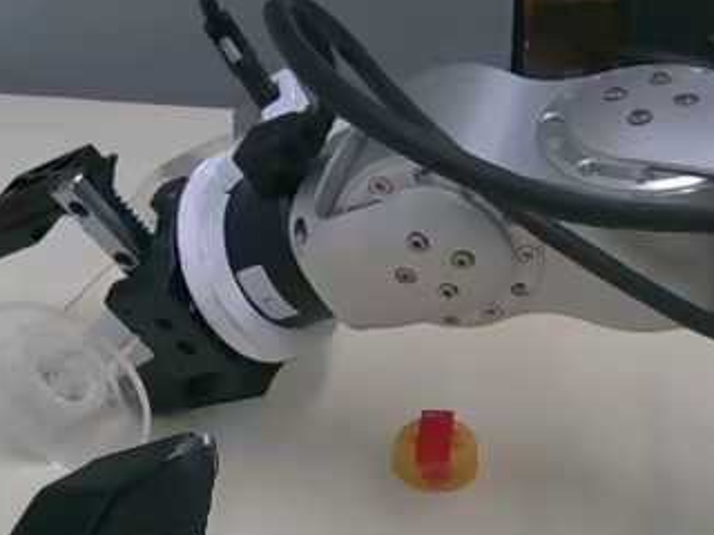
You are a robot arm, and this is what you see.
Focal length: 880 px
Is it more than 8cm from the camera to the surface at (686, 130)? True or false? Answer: True
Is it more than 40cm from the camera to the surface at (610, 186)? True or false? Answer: False
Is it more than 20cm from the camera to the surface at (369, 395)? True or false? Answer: True
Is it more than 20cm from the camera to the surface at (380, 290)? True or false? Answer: True
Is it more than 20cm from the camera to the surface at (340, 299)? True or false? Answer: True
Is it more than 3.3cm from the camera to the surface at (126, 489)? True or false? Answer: True
